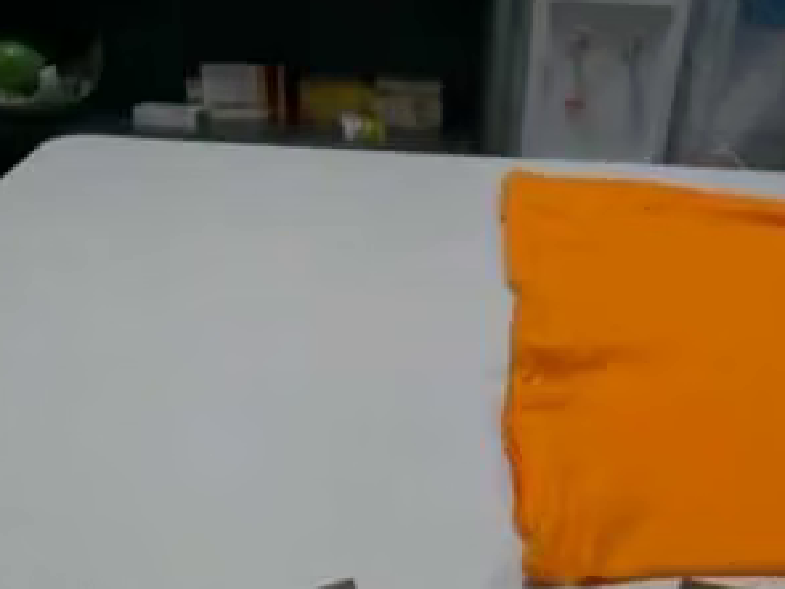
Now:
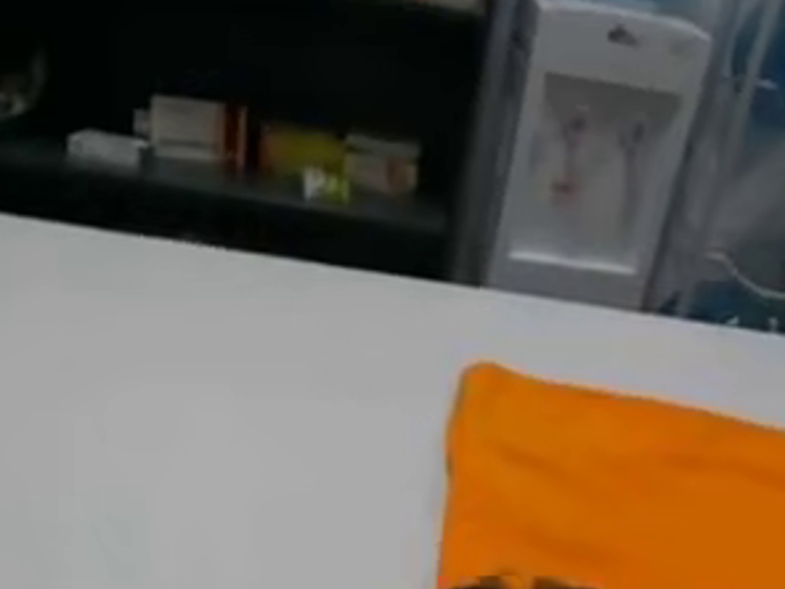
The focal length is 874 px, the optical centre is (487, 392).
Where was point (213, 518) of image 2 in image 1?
[374, 287]
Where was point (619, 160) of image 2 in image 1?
[623, 73]
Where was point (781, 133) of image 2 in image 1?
[772, 34]
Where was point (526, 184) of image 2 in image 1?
[542, 104]
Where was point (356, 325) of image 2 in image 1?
[435, 186]
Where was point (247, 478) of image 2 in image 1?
[388, 268]
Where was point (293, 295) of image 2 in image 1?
[386, 173]
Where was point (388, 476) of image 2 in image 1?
[475, 262]
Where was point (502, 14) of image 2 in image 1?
out of view
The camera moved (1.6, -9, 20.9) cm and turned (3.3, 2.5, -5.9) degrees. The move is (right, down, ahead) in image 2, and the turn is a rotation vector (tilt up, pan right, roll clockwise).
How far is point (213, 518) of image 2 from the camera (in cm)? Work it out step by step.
Same point in image 1: (374, 287)
Lens distortion: small
Without the rotation = (374, 287) rotated by (-3.3, -2.5, 5.9) degrees = (345, 324)
Parallax in y = 324 − 518 = -194 px
Pixels from centre = 324 − 392 = -68 px
Depth = (focal length × move down − pixels from centre × move ahead) / parallax = (874 × (-9) − (-68) × 20.9) / (-194) = (-7866 − (-1421.2)) / (-194) = -6444.8 / (-194) = 33.2 cm
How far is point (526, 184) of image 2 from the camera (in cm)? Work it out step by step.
Same point in image 1: (542, 104)
Lens distortion: small
Without the rotation = (542, 104) rotated by (-3.3, -2.5, 5.9) degrees = (529, 164)
Parallax in y = 164 − 184 = -20 px
Pixels from centre = 164 − 392 = -228 px
Depth = (focal length × move down − pixels from centre × move ahead) / parallax = (874 × (-9) − (-228) × 20.9) / (-20) = (-7866 − (-4765.2)) / (-20) = -3100.8 / (-20) = 155.0 cm
